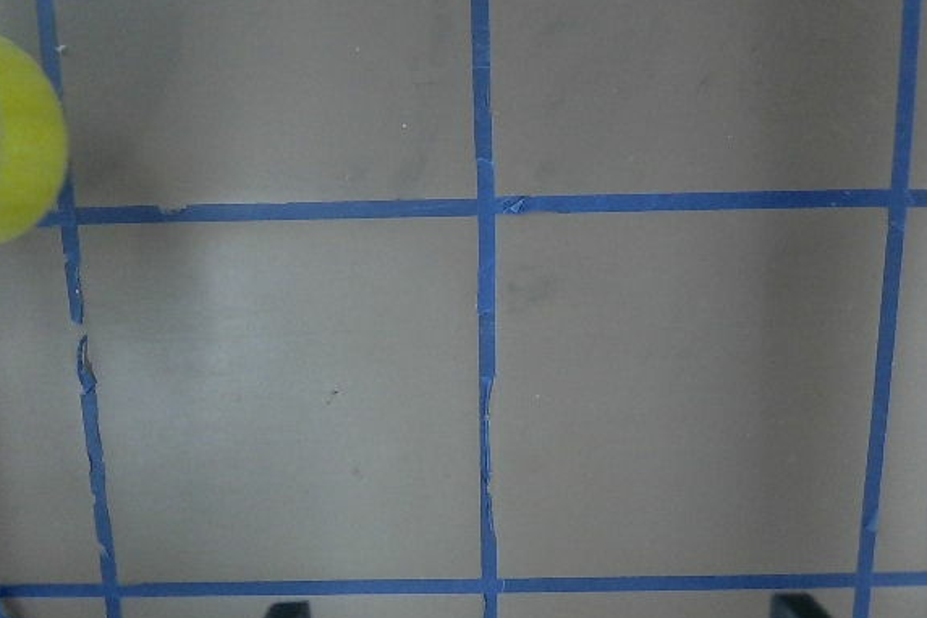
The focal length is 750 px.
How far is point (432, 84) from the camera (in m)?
0.425
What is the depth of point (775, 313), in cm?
45.0
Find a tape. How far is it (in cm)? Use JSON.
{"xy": [12, 117], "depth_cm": 35.1}
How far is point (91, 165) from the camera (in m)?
0.436
